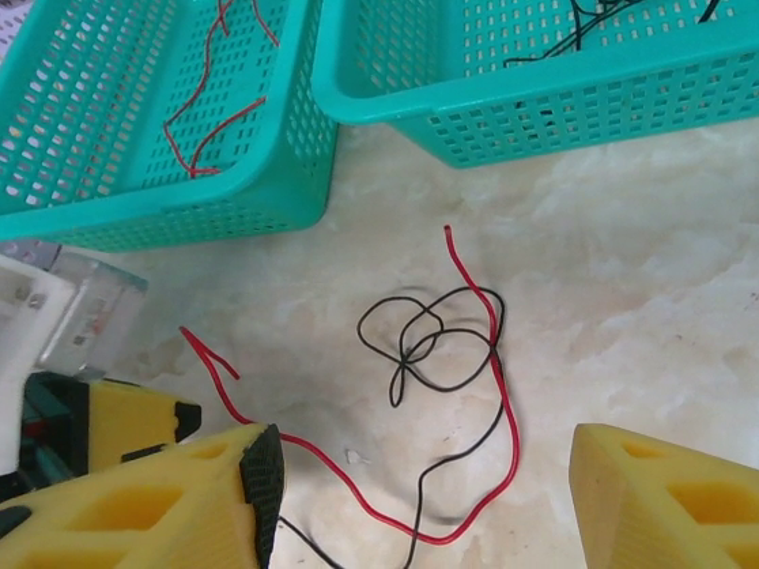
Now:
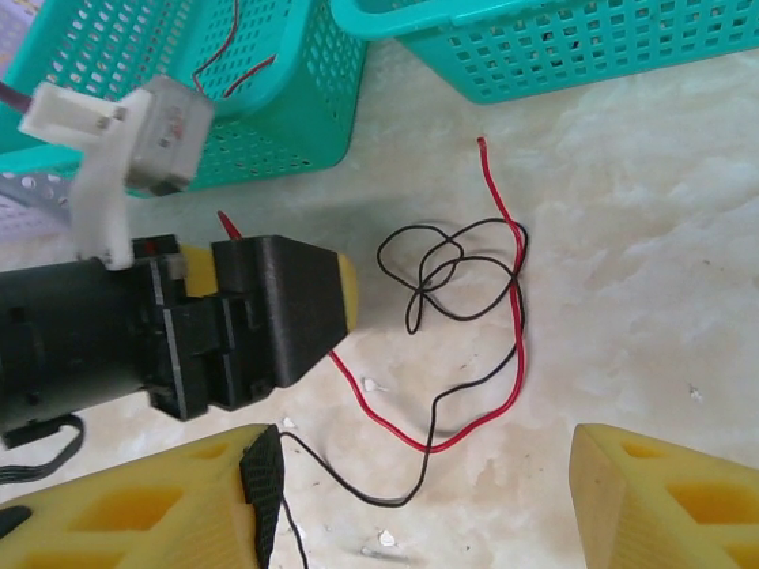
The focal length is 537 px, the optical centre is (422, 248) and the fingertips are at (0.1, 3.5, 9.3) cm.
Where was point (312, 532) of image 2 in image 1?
out of view
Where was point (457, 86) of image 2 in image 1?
[435, 153]
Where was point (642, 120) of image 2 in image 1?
[614, 191]
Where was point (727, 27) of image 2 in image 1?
[692, 109]
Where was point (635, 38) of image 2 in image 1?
[608, 118]
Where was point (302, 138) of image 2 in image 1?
[280, 204]
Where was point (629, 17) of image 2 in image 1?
[602, 102]
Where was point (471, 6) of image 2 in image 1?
[452, 99]
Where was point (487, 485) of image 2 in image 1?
[473, 562]
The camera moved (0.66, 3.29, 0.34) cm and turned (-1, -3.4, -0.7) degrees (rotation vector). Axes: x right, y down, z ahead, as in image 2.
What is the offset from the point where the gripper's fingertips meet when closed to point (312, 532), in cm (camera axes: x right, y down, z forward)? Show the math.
In image 1: out of view, so can't triangulate
Depth by eye ≈ 25.9 cm
Right of the camera ≈ -5.3 cm
Down from the camera ≈ 13.9 cm
From the fingertips = (right, down, depth) - fingertips = (-5.3, 13.9, 25.9) - (0.1, 3.5, 9.3) = (-5.4, 10.4, 16.6) cm
If I closed now, would that point be between the fingertips? no
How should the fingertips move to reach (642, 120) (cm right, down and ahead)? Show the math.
In image 1: (614, 191)
Lens distortion: small
With the camera's turn undone = (614, 191) rotated by (1, 3.4, 0.7) degrees = (652, 183)
Parallax in y = 183 - 120 = 63 px
Pixels from centre = 183 - 248 = -65 px
Depth = (focal length · move down - pixels from centre · move ahead) / parallax = (537 · 3.29 - (-65) · 0.34) / 63 = (1766.73 - (-22.1)) / 63 = 1788.83 / 63 = 28.4 cm
Right of the camera ≈ 11.8 cm
Down from the camera ≈ -6.8 cm
From the fingertips = (right, down, depth) - fingertips = (11.8, -6.8, 28.4) - (0.1, 3.5, 9.3) = (11.7, -10.3, 19.1) cm
If I closed now, would that point be between the fingertips? no
